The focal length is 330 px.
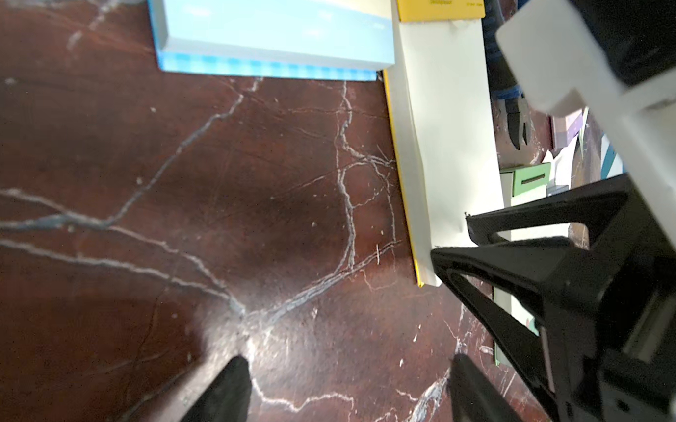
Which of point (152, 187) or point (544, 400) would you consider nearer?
point (152, 187)

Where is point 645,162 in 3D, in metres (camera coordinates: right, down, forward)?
(0.071, -0.011, 0.073)

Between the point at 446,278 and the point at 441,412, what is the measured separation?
0.100 metres

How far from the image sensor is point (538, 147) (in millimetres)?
330

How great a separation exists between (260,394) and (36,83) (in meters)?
0.108

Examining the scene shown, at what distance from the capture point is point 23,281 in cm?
7.7

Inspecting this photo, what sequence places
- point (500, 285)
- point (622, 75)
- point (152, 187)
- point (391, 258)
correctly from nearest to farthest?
point (622, 75) < point (152, 187) < point (500, 285) < point (391, 258)

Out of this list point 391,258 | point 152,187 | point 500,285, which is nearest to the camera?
point 152,187

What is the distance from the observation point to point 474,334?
0.802 feet

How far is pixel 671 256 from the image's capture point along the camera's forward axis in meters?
0.090

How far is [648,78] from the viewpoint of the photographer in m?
0.066

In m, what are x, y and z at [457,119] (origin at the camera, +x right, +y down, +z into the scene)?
(0.068, -0.049, 0.183)

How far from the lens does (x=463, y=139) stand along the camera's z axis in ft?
0.617

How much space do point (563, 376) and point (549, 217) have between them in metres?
0.065

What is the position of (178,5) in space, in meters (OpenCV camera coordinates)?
(-0.040, -0.048, 0.079)

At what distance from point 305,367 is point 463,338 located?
140mm

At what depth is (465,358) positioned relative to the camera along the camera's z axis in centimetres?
9.3

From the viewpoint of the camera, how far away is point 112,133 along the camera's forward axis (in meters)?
0.085

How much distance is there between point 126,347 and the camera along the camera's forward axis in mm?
93

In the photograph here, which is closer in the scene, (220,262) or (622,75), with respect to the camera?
(622,75)

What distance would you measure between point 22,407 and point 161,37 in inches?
3.41

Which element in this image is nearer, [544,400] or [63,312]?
[63,312]

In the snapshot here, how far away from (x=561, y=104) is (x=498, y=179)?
14.8 cm
